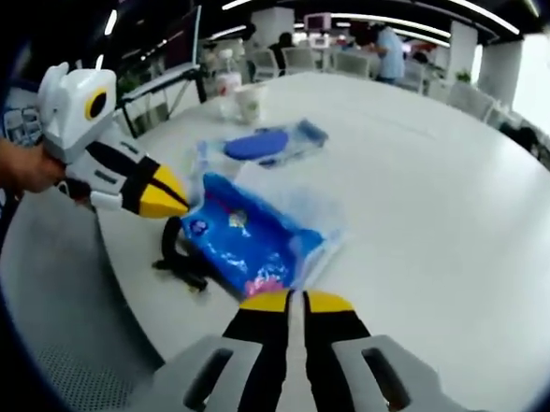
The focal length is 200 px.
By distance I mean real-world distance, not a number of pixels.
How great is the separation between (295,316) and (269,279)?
1.58 inches

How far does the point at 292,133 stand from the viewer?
333 mm

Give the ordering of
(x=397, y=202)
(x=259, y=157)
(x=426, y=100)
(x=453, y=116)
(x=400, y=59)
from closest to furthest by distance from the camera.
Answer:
(x=397, y=202) < (x=259, y=157) < (x=453, y=116) < (x=426, y=100) < (x=400, y=59)

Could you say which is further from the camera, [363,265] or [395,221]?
[395,221]

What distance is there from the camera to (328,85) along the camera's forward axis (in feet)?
2.17

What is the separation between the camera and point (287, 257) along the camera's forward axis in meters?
0.15

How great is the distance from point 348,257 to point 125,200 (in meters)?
0.21

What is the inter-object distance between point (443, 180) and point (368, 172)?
138 mm

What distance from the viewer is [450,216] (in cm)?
18.2

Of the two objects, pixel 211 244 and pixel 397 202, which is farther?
pixel 397 202

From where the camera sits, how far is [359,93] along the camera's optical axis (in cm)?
56.7

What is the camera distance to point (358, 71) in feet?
6.08

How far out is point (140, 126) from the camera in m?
1.72

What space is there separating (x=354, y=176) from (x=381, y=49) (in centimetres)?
247.1

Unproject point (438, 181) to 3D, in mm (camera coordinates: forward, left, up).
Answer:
(227, -249, 37)

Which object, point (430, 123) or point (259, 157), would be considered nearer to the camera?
point (259, 157)

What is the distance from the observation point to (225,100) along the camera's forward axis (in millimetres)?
410

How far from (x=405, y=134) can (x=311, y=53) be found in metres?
2.44

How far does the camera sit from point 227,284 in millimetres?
166

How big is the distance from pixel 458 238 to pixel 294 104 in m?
0.49

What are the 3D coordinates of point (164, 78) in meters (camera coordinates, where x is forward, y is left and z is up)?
(0.497, 0.392, 0.428)

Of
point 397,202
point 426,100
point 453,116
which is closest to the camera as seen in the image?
point 397,202

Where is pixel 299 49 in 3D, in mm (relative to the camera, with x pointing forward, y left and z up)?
(1998, -272, 2052)
